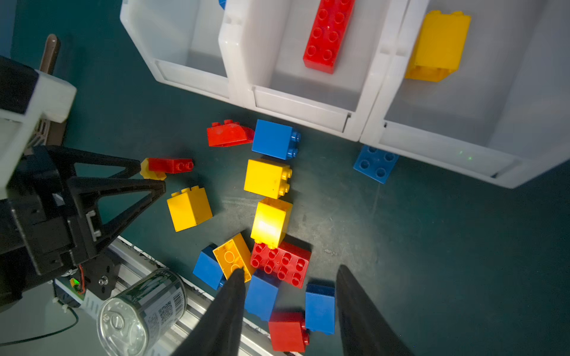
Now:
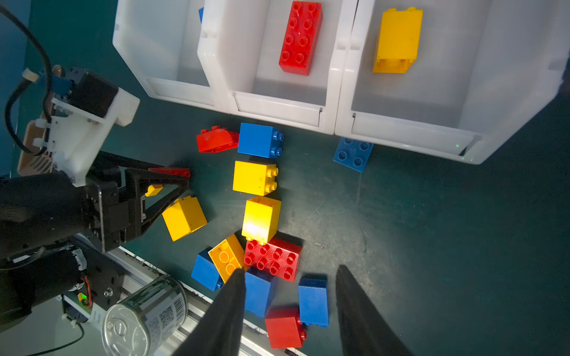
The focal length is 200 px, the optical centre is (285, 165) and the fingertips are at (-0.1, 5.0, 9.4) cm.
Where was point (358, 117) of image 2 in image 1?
[389, 127]
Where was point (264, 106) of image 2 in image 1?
[286, 104]
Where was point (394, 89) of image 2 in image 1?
[426, 98]
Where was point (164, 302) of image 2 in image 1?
[163, 297]
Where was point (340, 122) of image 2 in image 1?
[369, 131]
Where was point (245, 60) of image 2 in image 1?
[267, 51]
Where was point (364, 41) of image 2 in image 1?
[412, 48]
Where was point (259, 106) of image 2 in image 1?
[280, 104]
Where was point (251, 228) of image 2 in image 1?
[261, 231]
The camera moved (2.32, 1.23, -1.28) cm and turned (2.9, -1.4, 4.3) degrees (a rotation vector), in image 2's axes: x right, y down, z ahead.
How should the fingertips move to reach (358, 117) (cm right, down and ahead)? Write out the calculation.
Match in image 1: (389, 127)
Lens distortion: small
With the camera's turn undone = (389, 127) rotated by (-2.9, 1.4, -4.3) degrees = (391, 129)
Parallax in x = 391 - 358 = 33 px
Pixels from centre = 391 - 285 = 106 px
Depth = (focal length · move right - pixels from centre · move ahead) / parallax = (200 · 2.32 - 106 · (-1.28)) / 33 = (464 - (-135.68)) / 33 = 599.68 / 33 = 18.2 cm
Right of the camera ≈ 6.6 cm
Down from the camera ≈ -4.0 cm
Offset = (right, down, depth) - fingertips = (6.6, -4.0, 18.2) - (-0.1, 5.0, 9.4) = (6.7, -9.0, 8.8) cm
Between the fingers? no
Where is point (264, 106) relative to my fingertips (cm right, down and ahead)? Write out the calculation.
Match in image 1: (286, 104)
Lens distortion: small
With the camera's turn undone = (286, 104) rotated by (-2.9, 1.4, -4.3) degrees = (287, 115)
Parallax in x = 287 - 264 = 23 px
Pixels from centre = 287 - 285 = 2 px
Depth = (focal length · move right - pixels from centre · move ahead) / parallax = (200 · 2.32 - 2 · (-1.28)) / 23 = (464 - (-2.56)) / 23 = 466.56 / 23 = 20.3 cm
Right of the camera ≈ -2.2 cm
Down from the camera ≈ -5.6 cm
Offset = (right, down, depth) - fingertips = (-2.2, -5.6, 20.3) - (-0.1, 5.0, 9.4) = (-2.1, -10.6, 10.9) cm
Between the fingers? no
